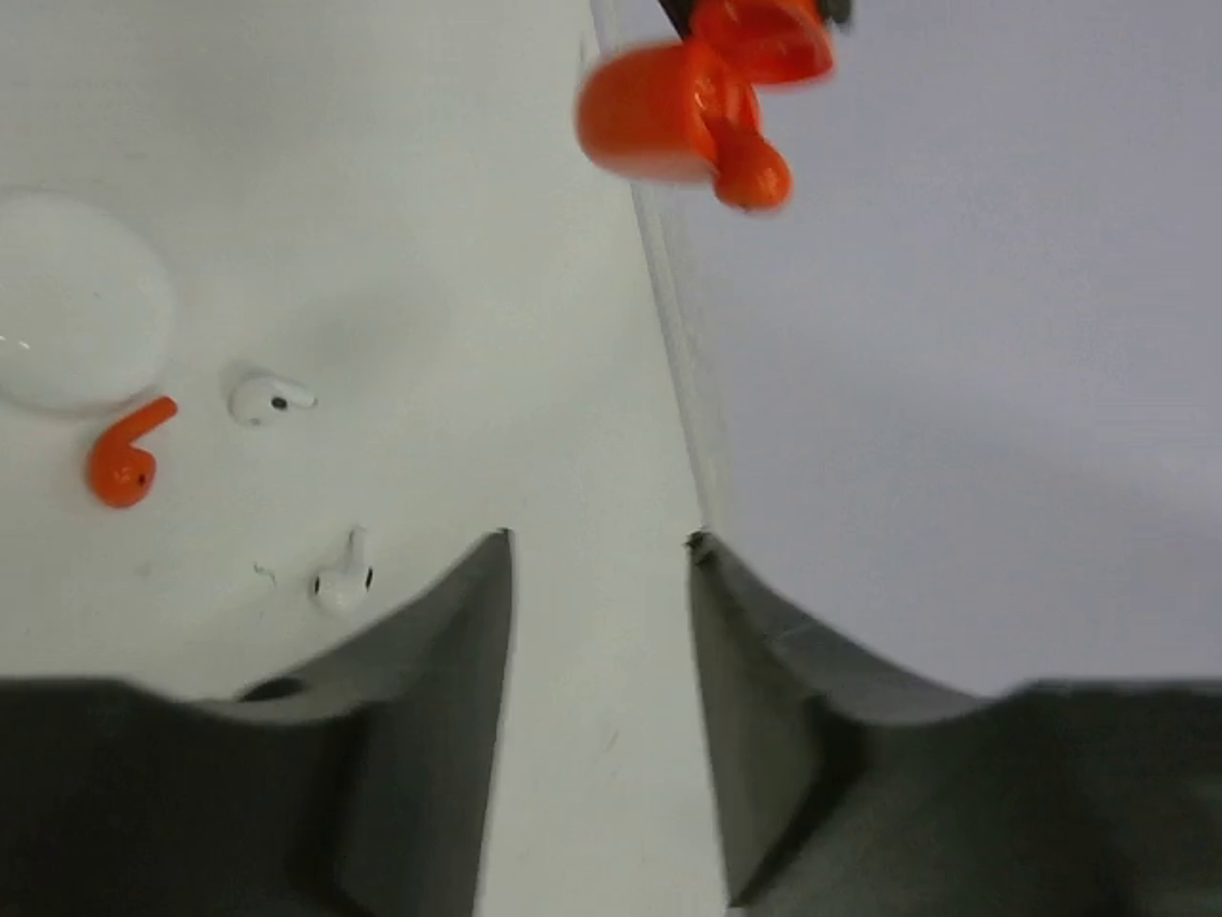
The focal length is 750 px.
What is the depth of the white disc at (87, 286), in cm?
17.3
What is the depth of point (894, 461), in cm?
55.6
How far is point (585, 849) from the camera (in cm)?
40.8
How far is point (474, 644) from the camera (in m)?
0.097
